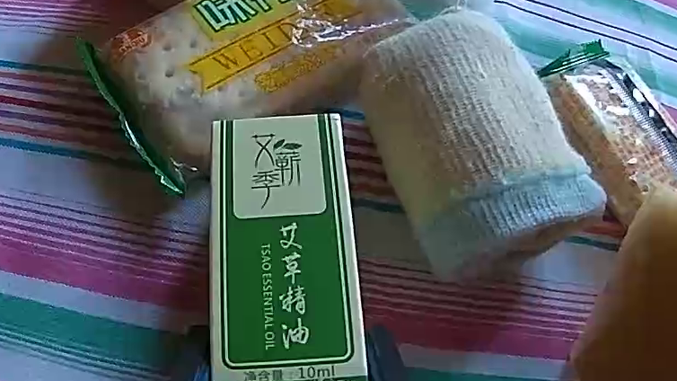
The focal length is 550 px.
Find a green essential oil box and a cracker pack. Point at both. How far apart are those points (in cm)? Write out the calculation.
Green essential oil box: pixel (284, 252), depth ≈ 11.3 cm
Cracker pack: pixel (230, 52), depth ≈ 15.7 cm
Difference across the image ≈ 5.6 cm
Depth difference = 15.7 - 11.3 = 4.4 cm
Total distance = √(difference across the image² + depth difference²) = √(5.6² + 4.4²) = 7.1 cm
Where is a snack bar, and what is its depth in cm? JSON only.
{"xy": [625, 124], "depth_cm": 15.8}
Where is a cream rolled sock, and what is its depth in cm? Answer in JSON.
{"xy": [472, 142], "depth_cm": 12.7}
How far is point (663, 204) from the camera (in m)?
0.11
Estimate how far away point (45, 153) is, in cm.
15.7
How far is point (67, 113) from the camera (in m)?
0.16
